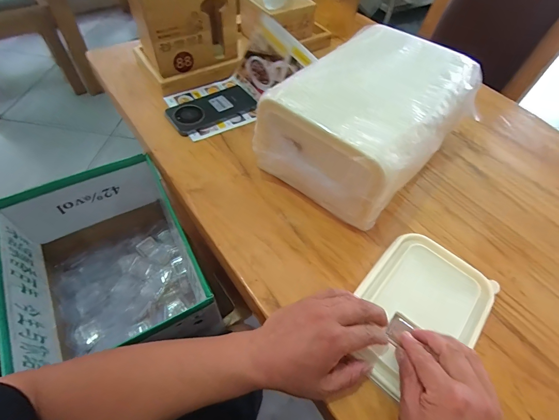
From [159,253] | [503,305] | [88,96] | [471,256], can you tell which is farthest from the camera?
[88,96]

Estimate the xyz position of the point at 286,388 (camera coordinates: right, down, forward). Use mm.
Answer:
(7, 168, 289)

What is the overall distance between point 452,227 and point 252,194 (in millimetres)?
305

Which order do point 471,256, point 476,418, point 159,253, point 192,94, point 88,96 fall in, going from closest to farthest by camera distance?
point 476,418 → point 471,256 → point 192,94 → point 159,253 → point 88,96

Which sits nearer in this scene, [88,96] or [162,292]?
[162,292]

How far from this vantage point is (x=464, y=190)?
0.507 meters

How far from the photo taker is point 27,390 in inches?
10.31

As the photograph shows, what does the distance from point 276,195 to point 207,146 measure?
0.155 m

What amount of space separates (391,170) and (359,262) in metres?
0.135

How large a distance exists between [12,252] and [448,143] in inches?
29.64

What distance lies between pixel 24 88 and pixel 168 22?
152.9cm

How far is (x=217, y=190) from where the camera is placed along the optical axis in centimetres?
46.1

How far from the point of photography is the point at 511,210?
0.479 meters

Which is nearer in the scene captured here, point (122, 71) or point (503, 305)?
point (503, 305)

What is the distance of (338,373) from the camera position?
12.02 inches

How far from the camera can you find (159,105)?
0.589 metres

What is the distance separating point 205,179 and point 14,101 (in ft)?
5.492

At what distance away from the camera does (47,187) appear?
500mm

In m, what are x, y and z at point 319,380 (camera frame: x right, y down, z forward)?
(0.038, 0.163, 0.292)

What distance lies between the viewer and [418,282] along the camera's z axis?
0.389 metres

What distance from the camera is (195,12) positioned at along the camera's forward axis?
0.533 metres

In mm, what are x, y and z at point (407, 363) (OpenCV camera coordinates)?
(131, 158, 313)

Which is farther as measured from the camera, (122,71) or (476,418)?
(122,71)
